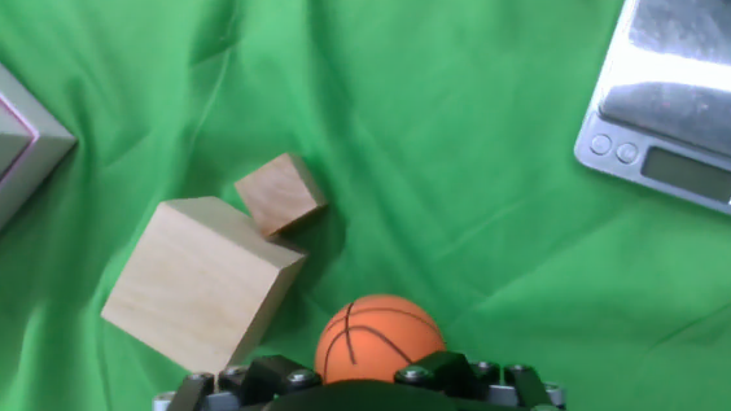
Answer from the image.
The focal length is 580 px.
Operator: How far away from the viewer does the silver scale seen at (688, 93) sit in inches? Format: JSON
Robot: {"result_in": 10.6}
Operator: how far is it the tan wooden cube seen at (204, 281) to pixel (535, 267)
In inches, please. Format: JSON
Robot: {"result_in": 6.2}
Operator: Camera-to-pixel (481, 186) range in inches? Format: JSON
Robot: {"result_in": 11.5}
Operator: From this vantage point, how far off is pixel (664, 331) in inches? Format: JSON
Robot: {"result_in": 11.1}
